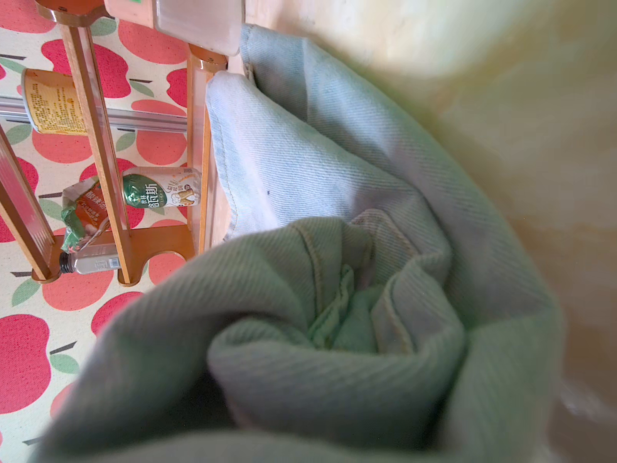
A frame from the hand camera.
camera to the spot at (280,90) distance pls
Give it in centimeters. 15.1 cm
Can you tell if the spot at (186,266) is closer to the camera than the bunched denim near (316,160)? Yes
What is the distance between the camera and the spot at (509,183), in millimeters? 71 mm
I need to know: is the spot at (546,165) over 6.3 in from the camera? No
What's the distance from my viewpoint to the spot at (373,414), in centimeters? 5.3 cm
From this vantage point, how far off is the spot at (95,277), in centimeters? 70.6 cm
